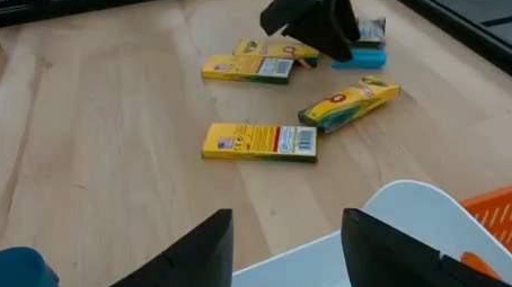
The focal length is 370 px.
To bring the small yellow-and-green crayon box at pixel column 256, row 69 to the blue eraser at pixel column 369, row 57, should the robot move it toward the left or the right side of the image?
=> right
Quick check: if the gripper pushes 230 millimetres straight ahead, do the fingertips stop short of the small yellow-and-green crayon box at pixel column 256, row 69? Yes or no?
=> yes
